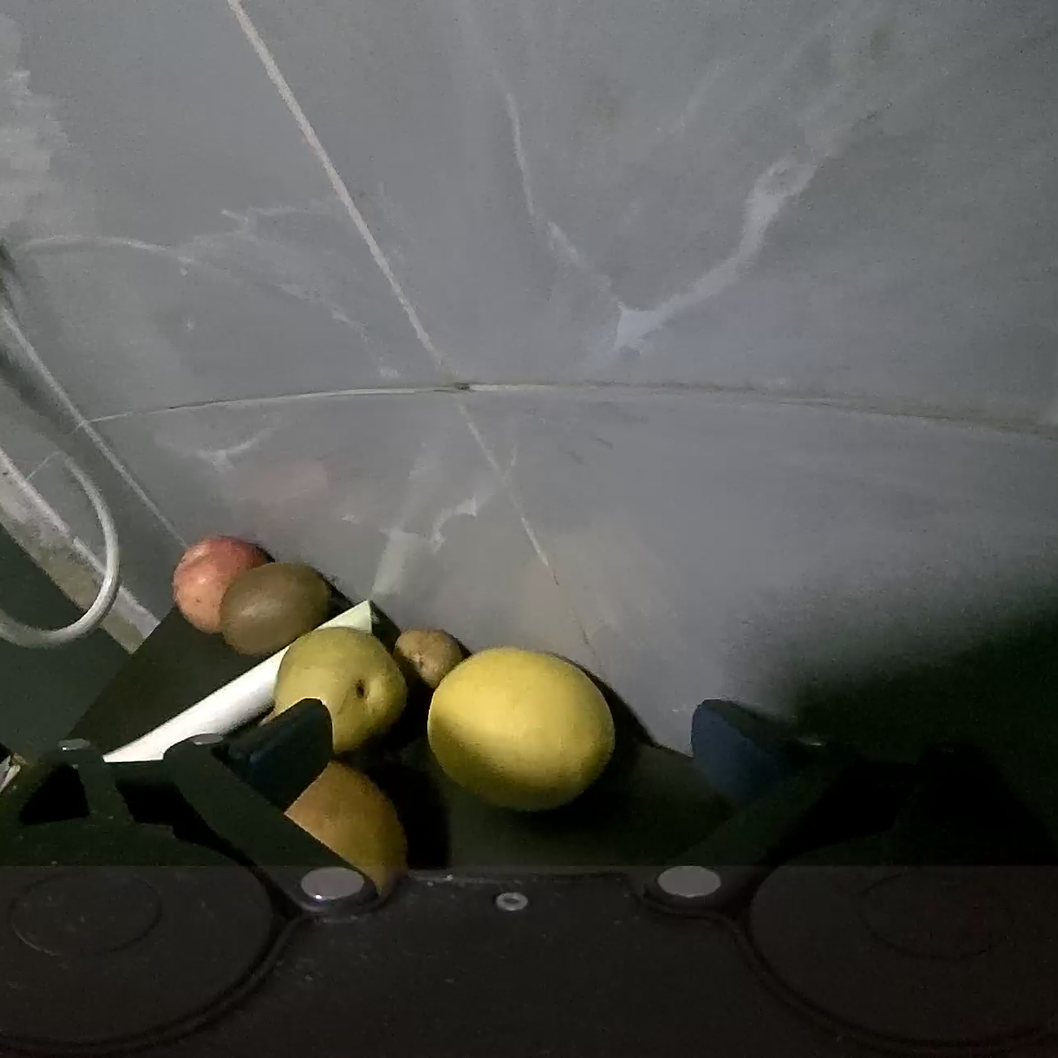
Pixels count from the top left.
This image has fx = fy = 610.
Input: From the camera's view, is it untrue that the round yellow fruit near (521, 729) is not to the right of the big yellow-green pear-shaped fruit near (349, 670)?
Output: yes
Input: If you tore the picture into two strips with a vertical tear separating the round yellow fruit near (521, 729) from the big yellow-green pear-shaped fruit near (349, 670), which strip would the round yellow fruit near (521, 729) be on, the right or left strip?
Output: right
